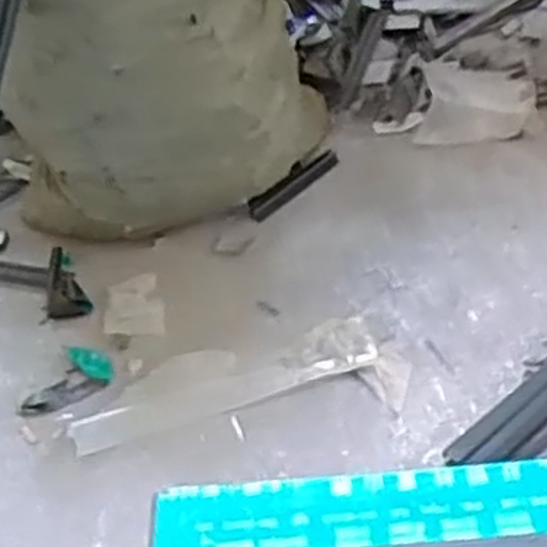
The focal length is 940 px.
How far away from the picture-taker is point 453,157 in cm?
170.7

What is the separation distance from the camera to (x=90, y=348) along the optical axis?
147.5 centimetres

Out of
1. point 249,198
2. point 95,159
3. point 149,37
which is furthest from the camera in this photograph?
point 249,198

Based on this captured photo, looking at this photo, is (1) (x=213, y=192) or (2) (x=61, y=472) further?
(1) (x=213, y=192)

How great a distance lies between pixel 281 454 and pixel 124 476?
21.3cm

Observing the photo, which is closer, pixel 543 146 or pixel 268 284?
pixel 268 284

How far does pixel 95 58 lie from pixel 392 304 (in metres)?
0.602

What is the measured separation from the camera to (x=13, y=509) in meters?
1.311

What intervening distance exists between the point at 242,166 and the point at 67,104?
32.0 centimetres

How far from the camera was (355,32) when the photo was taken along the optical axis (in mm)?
1956

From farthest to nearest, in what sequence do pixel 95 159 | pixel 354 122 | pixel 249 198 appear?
pixel 354 122 → pixel 249 198 → pixel 95 159

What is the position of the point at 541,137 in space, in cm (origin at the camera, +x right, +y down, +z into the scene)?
(50.1, -25.3, 172.8)

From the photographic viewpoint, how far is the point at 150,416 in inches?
53.64

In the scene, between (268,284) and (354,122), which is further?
(354,122)

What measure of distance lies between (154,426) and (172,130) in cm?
43.2

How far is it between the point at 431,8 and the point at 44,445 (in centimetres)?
114.4

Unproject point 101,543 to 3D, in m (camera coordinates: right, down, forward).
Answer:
(-0.223, 0.349, 1.260)

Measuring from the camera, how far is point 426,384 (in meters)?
1.392

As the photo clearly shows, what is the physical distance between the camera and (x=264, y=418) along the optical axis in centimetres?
135.8

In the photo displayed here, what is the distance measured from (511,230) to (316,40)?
0.561m

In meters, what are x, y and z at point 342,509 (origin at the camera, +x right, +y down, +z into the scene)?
(0.037, 0.127, 0.514)

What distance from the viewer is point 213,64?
1.344 m

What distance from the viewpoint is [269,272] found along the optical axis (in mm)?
1565
